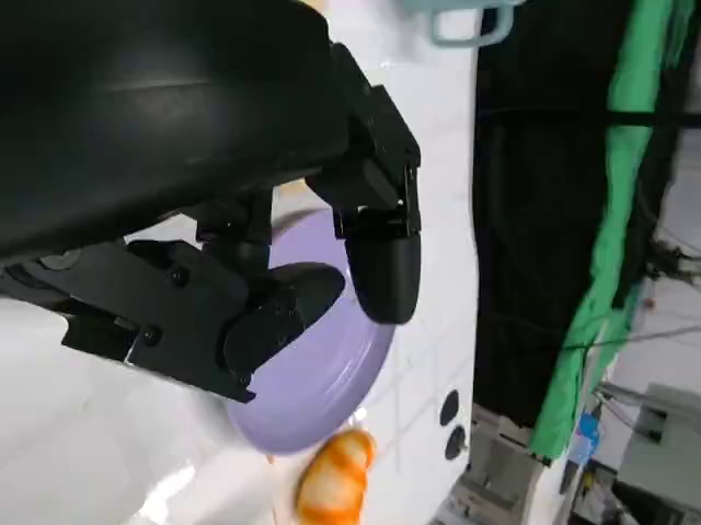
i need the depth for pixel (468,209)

53.8 cm.

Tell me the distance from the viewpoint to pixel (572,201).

74.6 cm.

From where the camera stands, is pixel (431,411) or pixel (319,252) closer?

Pixel (319,252).

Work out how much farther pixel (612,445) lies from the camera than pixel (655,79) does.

120.3 cm.

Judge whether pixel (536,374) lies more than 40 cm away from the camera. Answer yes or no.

Yes.

